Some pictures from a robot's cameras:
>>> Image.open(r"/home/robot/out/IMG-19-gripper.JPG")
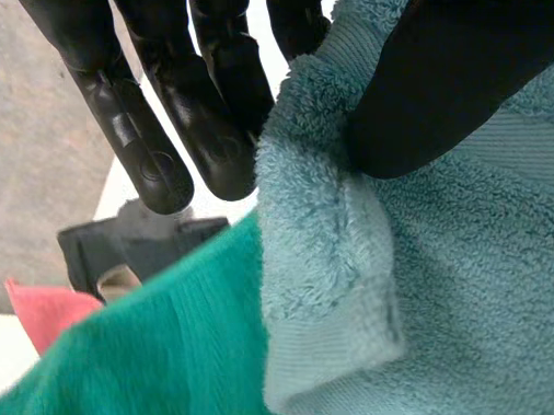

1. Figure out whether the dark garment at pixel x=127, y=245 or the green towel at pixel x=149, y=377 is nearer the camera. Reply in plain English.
Should be the green towel.
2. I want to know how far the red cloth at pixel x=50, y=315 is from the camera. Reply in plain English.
I'd estimate 37.0cm.
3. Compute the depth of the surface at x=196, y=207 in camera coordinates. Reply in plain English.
Close to 37.4cm.
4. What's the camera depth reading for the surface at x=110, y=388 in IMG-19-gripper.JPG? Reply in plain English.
Roughly 20.1cm from the viewpoint.
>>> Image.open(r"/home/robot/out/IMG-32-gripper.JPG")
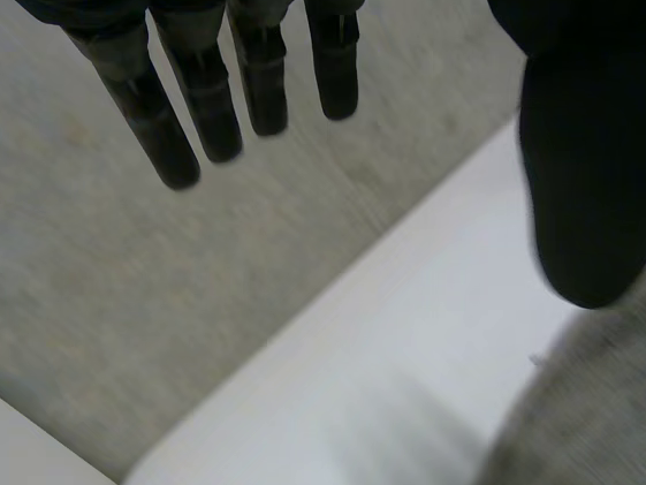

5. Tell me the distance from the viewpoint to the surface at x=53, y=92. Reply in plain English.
Looks like 60.4cm.
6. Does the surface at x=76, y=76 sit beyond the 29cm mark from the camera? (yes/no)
Yes
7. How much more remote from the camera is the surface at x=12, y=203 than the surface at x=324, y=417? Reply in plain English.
Roughly 14.9cm farther from the camera.
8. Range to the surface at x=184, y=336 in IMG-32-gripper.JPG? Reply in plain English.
The depth is 68.9cm.
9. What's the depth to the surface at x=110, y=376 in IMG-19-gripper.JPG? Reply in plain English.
Its depth is about 20.5cm.
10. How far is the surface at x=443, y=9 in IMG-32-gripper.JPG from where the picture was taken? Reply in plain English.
74.4cm.
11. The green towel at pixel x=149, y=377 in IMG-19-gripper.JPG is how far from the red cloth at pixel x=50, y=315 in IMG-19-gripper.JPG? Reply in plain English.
Just about 21.0cm.
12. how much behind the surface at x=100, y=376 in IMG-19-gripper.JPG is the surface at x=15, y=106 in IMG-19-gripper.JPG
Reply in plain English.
36.1cm farther.
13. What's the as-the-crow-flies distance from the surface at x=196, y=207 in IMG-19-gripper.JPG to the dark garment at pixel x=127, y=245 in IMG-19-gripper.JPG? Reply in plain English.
Around 7.8cm, point to point.
